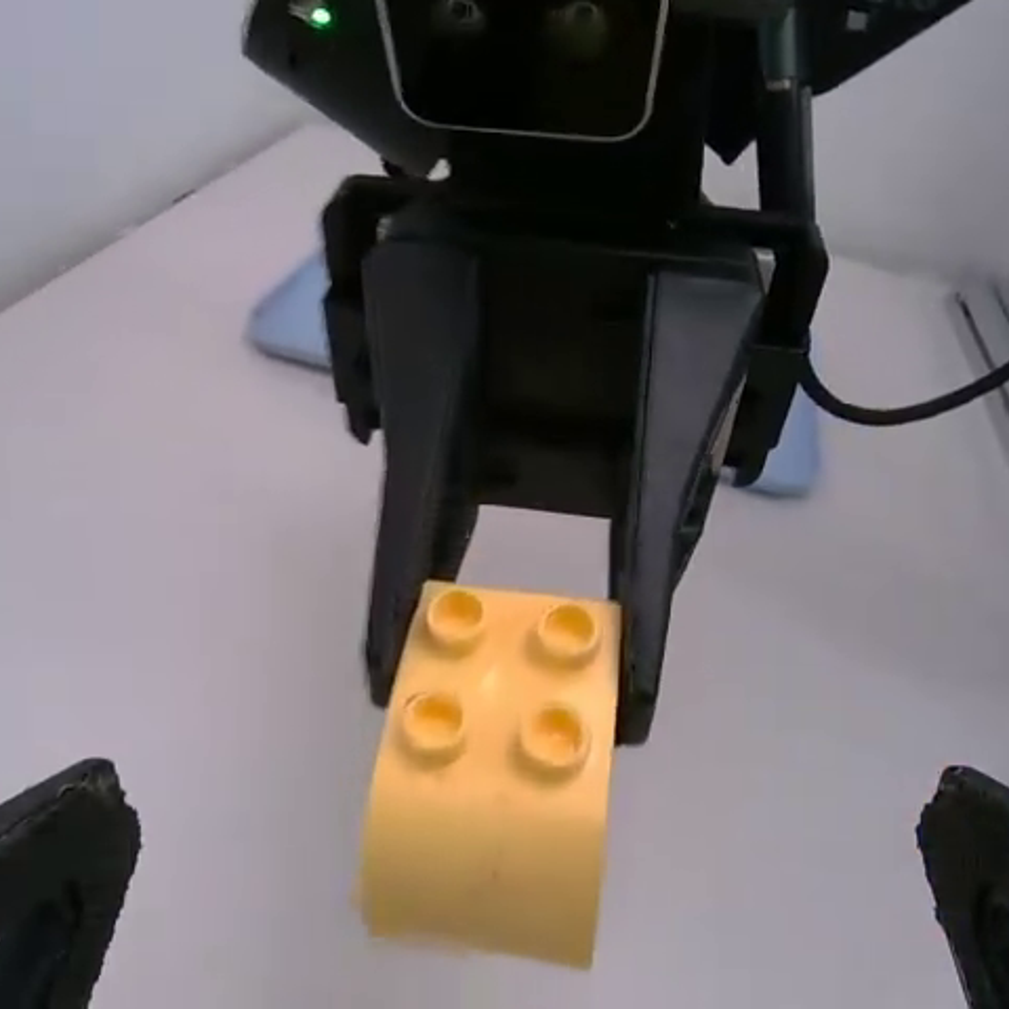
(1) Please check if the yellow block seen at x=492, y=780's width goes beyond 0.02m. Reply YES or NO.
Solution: YES.
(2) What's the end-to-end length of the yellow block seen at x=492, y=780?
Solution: 0.047m.
